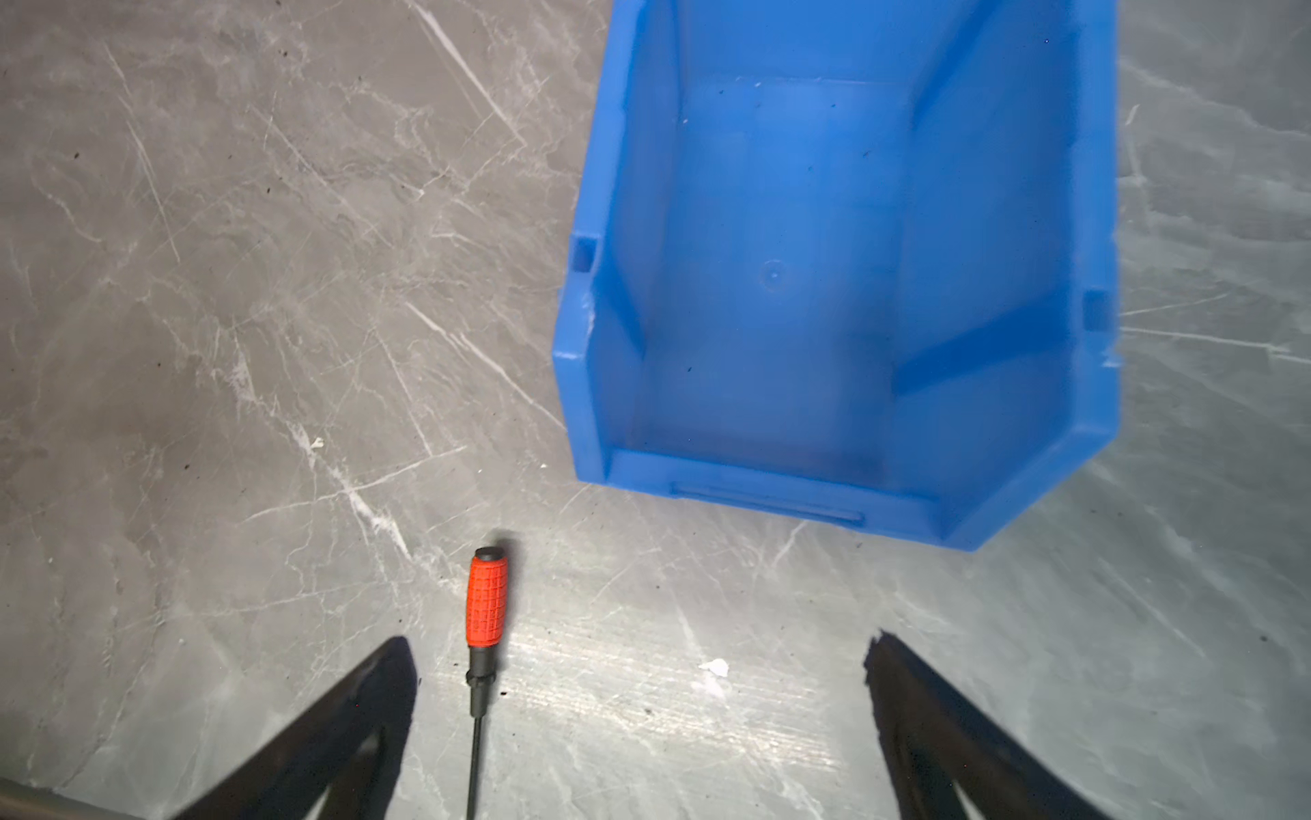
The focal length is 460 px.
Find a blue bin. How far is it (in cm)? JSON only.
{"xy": [835, 329], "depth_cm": 23.7}
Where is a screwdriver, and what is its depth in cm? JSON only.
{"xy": [489, 573], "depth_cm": 22.5}
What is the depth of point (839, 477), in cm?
22.7
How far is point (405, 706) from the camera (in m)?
0.09
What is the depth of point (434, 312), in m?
0.27
